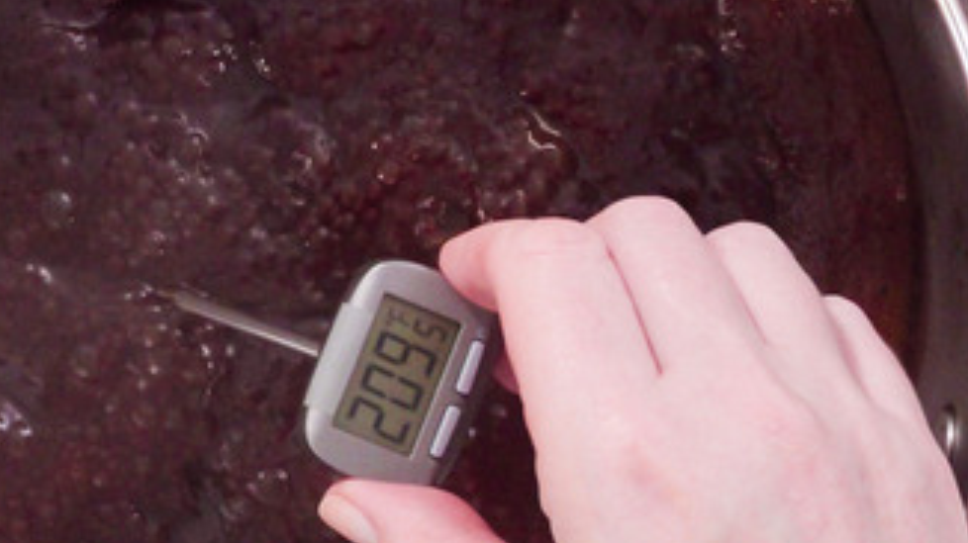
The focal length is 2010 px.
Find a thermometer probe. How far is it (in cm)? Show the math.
Location: (384, 372)
Edges: (167, 295), (479, 402)
Span in pixels = √((479 - 167)² + (402 - 295)²) = 330 px
True span ≈ 5.4 cm
Distance from the camera = focal length · true span / span in pixels = 2010 · 5.4 / 330 = 32.9 cm
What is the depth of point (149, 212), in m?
0.366
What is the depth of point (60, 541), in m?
0.370
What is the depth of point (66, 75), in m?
0.368
